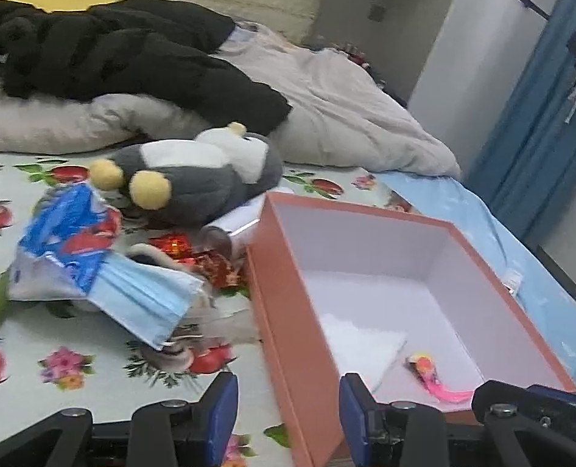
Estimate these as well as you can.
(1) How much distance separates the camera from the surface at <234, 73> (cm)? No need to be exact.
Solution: ~82 cm.
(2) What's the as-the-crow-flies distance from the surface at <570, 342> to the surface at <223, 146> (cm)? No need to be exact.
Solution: ~72 cm.
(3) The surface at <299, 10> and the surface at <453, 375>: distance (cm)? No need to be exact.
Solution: ~201 cm.
